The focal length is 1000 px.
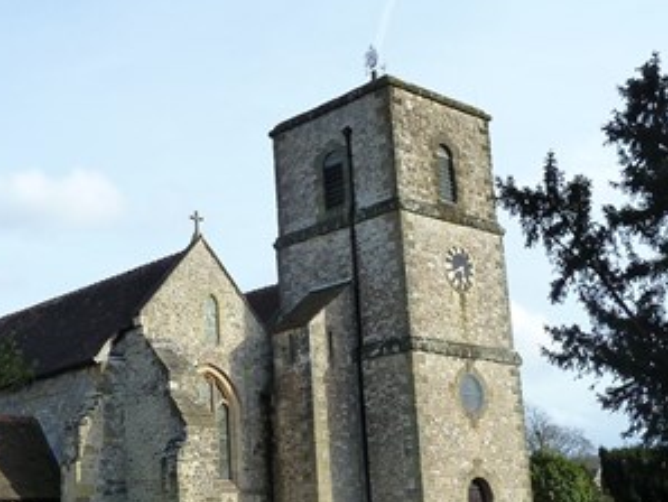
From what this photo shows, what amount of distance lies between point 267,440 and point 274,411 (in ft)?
2.85

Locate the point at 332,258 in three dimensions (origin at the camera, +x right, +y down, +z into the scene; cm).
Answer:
(-5, 25, 2951)

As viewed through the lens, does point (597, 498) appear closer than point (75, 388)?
No

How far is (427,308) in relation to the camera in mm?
27731

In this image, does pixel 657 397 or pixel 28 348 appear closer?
pixel 657 397

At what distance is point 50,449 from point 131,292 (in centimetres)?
513

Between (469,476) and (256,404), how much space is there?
6.28 m

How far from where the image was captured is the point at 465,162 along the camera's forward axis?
3073 centimetres

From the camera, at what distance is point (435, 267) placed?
2841 centimetres

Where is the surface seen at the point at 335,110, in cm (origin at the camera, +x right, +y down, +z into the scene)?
(0, -414, 3025)

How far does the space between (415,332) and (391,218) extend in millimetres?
3318

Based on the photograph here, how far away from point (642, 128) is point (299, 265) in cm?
1565

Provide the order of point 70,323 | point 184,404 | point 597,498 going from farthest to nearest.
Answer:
point 597,498
point 70,323
point 184,404

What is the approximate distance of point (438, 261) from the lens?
2856cm

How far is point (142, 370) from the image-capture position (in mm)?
26370

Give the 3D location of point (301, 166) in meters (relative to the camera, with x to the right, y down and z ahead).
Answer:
(-1.02, -2.54, 30.79)

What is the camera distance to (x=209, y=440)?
25.2 m

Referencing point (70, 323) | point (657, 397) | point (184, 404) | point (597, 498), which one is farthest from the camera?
point (597, 498)

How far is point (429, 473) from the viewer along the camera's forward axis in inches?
1025

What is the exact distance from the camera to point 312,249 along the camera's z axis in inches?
1183

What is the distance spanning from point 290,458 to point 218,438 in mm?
2084

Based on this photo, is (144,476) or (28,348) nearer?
(144,476)

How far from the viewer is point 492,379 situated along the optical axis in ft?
95.0
